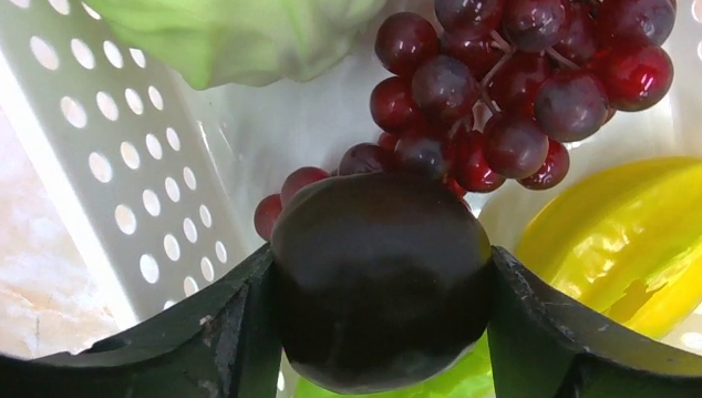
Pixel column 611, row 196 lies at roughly 169 mm from the camera.
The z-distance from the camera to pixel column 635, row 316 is 159 mm.
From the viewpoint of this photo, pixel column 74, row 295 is 213 mm away.
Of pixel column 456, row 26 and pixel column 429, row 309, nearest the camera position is pixel column 429, row 309.
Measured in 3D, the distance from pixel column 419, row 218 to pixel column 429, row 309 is 21 mm.
